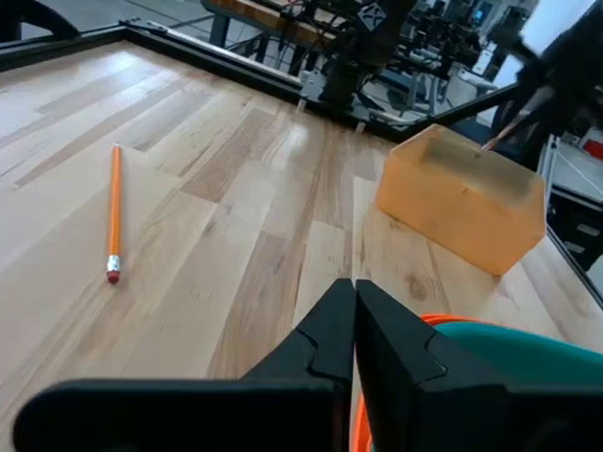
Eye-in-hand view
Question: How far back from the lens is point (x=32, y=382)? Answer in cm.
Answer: 20.5 centimetres

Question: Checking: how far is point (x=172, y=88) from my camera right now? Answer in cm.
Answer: 57.5 centimetres

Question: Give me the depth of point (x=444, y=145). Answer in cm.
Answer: 65.5 centimetres

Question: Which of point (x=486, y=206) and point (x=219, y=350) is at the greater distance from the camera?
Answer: point (x=486, y=206)

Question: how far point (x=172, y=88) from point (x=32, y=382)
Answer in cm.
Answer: 45.9 centimetres

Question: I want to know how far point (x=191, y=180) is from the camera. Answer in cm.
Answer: 38.6 centimetres

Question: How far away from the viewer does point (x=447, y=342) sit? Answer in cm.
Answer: 7.0 centimetres

